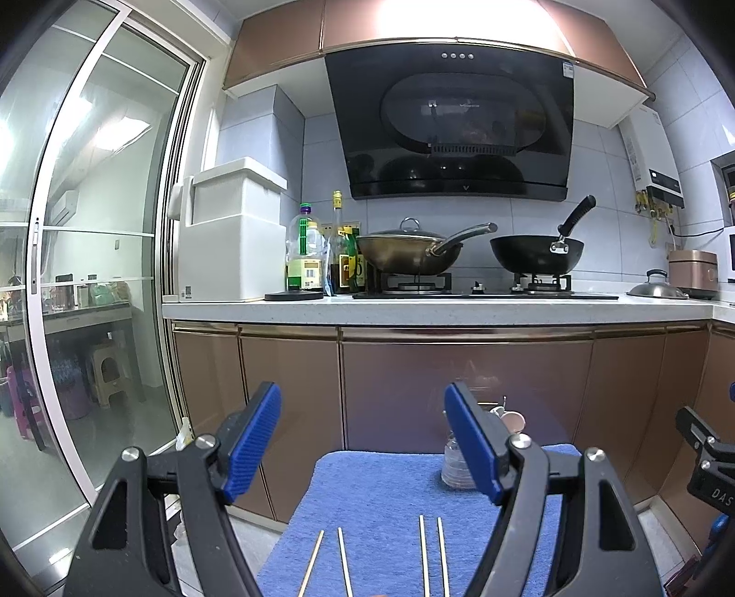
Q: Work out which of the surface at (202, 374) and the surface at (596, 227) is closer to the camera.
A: The surface at (202, 374).
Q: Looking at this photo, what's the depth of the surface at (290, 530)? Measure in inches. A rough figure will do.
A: ~14 in.
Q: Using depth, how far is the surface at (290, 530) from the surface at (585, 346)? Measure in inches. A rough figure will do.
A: ~27 in.
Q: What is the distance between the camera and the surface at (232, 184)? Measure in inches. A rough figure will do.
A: ~25 in.
